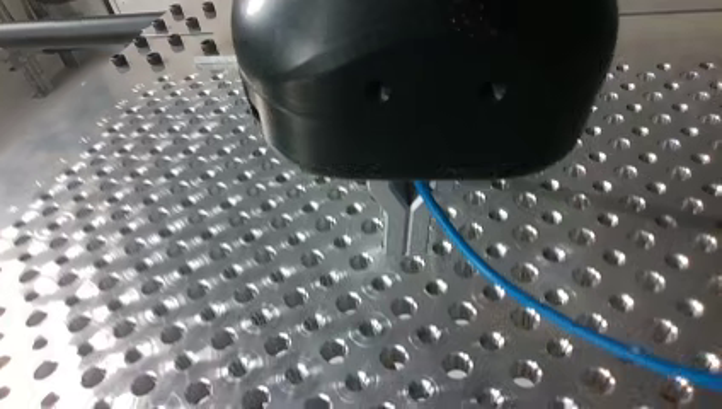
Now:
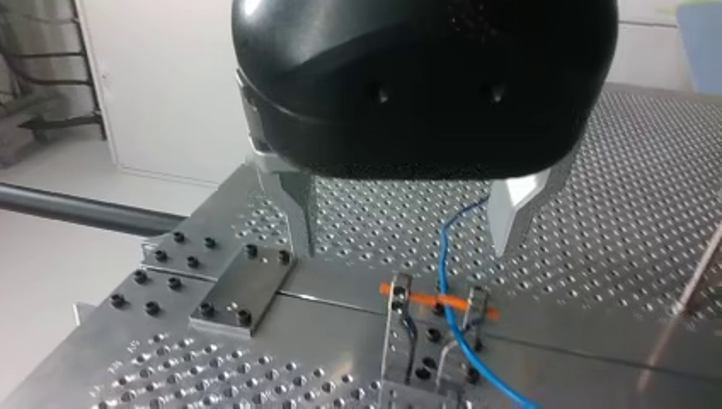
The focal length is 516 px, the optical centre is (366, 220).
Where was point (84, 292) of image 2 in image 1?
hidden
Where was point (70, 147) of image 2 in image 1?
[100, 66]
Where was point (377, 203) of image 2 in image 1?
out of view
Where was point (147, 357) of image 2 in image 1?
[152, 92]
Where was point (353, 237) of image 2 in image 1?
out of view
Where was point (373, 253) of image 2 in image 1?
out of view
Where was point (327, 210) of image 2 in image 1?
out of view
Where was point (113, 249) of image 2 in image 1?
hidden
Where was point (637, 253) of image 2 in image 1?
out of view
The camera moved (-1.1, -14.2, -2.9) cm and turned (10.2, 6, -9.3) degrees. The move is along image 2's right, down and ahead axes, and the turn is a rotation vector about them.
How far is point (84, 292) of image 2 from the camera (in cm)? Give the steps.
Same point in image 1: hidden, so can't triangulate
Depth ≈ 145.5 cm
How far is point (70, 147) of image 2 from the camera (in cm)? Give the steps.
Same point in image 1: (100, 66)
Lens distortion: small
Corrected for the turn = (100, 66) rotated by (-10.2, -6, 9.3) degrees = (64, 110)
Parallax in y = 110 - 147 = -37 px
Pixels from centre = 110 - 220 = -110 px
Depth = (focal length · move down - pixels from centre · move ahead) / parallax = (516 · (-14.2) - (-110) · (-2.9)) / (-37) = (-7327.2 - 319) / (-37) = -7646.2 / (-37) = 206.7 cm
